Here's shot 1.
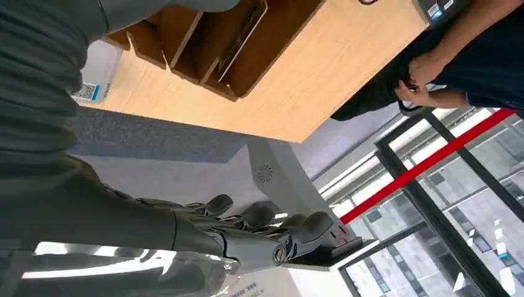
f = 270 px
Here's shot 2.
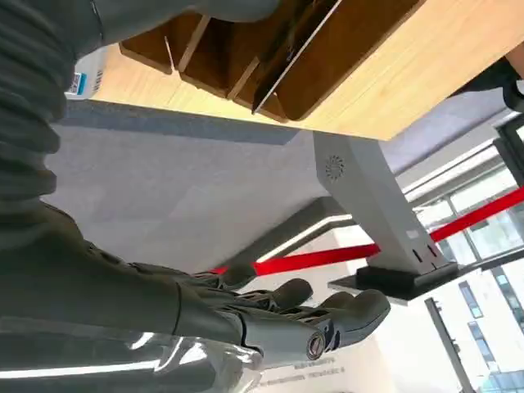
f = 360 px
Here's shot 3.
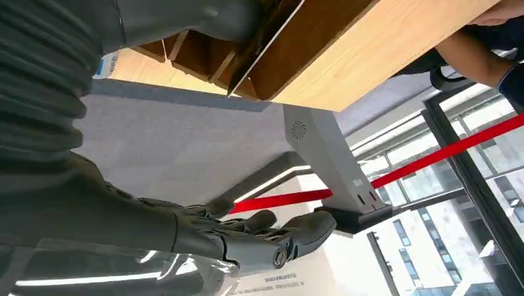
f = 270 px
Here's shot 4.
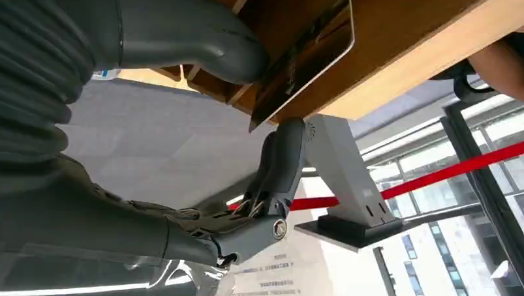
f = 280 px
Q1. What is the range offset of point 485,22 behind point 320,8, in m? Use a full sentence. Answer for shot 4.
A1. Point 485,22 is more remote from the camera than point 320,8 by 0.245 metres.

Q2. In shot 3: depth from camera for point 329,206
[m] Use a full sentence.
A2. The distance from the camera to point 329,206 comes out to 1.144 metres.

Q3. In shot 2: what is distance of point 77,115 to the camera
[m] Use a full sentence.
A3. The z-distance from the camera to point 77,115 is 1.558 metres.

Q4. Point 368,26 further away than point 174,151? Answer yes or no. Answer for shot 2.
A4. no

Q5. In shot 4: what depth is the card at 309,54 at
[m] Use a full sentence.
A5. The z-distance from the camera to the card at 309,54 is 0.101 metres.

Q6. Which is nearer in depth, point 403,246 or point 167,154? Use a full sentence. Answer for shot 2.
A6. Checking point 403,246 against point 167,154, the one with less depth is point 403,246.

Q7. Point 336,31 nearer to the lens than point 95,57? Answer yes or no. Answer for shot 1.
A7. no

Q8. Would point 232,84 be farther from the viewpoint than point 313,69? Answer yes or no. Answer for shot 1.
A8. no

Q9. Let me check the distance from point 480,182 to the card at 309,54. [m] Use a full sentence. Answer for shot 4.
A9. The distance of point 480,182 from the card at 309,54 is about 2.830 metres.

